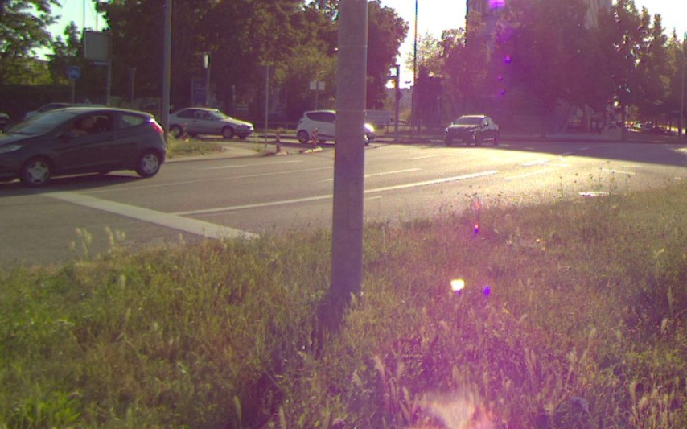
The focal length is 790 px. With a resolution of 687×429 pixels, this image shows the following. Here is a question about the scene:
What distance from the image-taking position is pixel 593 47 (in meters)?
57.0

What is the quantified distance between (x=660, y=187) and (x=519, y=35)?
49903 mm

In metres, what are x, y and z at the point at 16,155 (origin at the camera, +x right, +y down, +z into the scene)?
(-6.08, -1.14, 16.54)

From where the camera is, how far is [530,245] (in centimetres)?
635

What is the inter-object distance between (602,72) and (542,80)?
5.63 meters

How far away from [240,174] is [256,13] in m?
43.0

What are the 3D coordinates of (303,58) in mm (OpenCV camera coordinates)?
(-3172, -12384, 66464)

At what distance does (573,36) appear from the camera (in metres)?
58.5

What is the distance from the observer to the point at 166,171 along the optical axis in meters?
16.8

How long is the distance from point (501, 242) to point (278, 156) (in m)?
15.5

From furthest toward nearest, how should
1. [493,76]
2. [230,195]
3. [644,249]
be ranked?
[493,76] > [230,195] > [644,249]

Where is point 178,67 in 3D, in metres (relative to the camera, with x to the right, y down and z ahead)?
(-11.09, -9.78, 56.76)

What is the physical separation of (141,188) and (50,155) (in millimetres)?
4122

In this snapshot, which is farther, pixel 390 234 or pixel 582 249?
pixel 390 234

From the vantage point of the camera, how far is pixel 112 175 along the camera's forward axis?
52.2ft

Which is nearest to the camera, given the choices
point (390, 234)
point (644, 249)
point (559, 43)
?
point (644, 249)

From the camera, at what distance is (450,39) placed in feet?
181

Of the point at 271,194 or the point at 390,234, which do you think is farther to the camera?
the point at 271,194

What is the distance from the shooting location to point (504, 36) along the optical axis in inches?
2303

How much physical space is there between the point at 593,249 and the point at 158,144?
45.8 feet

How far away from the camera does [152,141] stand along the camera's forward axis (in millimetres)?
18225

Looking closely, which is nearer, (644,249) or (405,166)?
(644,249)

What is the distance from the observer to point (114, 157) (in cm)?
1757
